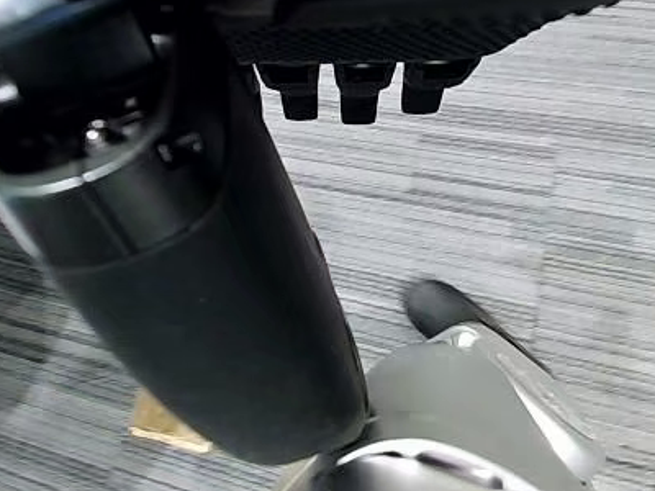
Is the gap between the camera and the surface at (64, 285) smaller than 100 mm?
Yes.

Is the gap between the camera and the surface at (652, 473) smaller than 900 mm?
Yes.

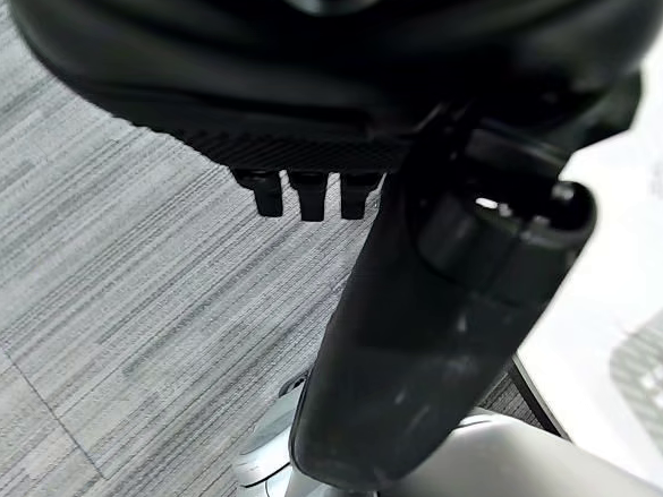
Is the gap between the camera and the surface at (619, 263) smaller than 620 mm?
Yes.

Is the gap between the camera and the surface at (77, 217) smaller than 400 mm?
No.

